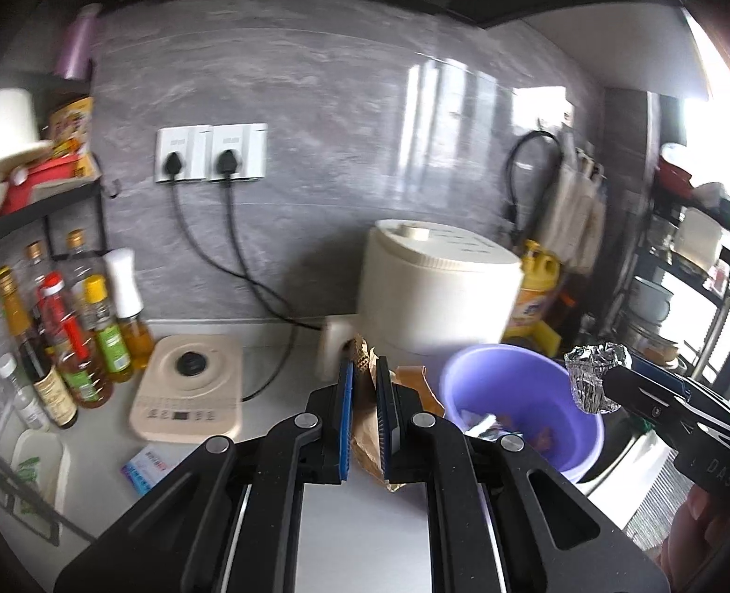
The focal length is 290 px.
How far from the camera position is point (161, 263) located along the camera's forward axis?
398mm

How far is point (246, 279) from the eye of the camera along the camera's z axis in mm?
462

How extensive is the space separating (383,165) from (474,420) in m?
0.41

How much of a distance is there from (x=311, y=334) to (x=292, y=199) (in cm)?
25.0

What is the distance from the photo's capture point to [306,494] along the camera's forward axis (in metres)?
0.28

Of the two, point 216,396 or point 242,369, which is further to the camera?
point 242,369

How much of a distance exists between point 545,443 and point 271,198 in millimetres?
524

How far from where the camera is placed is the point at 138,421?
0.892 ft

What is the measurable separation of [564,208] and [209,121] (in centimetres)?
71.4

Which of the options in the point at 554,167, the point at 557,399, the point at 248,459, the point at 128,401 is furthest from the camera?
the point at 554,167

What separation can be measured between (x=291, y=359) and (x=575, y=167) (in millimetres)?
744

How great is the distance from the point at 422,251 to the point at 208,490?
0.956ft

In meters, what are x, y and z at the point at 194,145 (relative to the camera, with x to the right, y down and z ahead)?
(-0.252, -0.224, 0.329)

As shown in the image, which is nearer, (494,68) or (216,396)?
(216,396)

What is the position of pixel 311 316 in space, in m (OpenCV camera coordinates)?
(-0.101, 0.038, 0.536)

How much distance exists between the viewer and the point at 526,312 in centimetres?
60.1

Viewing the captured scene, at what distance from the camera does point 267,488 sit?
0.165 feet

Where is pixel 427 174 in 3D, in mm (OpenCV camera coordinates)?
(112, -217, 470)

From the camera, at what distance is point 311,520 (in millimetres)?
247

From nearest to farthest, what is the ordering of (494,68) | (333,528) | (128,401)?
(333,528)
(128,401)
(494,68)

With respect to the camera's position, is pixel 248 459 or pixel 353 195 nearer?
pixel 248 459

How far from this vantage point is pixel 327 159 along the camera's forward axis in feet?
1.35

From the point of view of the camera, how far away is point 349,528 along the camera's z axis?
244mm
